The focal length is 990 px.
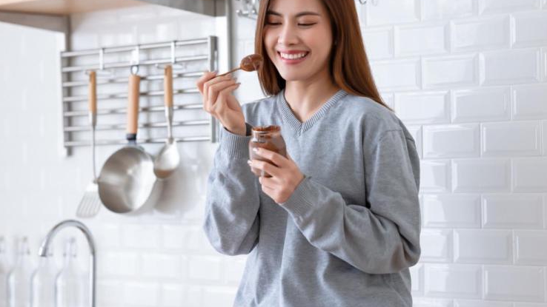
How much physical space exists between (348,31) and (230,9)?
2.54ft

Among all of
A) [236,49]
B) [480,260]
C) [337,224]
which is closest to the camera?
[337,224]

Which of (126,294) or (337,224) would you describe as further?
(126,294)

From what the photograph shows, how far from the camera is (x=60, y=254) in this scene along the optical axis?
289cm

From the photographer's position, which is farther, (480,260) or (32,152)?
(32,152)

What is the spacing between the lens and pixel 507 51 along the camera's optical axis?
2.14m

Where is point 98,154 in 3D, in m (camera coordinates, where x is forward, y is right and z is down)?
(2.83, -0.49, 0.00)

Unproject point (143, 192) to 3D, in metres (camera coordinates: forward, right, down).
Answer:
(2.67, -0.35, 0.11)

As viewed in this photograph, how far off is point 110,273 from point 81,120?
1.48ft

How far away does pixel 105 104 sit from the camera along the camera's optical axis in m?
2.84

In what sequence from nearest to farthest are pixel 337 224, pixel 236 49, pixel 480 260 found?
1. pixel 337 224
2. pixel 480 260
3. pixel 236 49

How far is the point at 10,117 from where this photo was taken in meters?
3.06

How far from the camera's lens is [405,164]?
5.77 ft

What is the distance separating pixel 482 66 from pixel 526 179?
27 centimetres

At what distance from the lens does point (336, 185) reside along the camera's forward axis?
178cm

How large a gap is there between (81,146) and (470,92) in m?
1.21

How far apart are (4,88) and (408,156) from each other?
1649 millimetres

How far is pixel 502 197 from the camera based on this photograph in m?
2.14

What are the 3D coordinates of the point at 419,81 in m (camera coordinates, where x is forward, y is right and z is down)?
(2.26, 0.33, -0.16)

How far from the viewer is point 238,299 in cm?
188

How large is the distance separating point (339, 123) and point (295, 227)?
0.68 feet

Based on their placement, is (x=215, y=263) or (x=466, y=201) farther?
(x=215, y=263)

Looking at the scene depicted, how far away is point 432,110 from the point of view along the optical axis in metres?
2.24
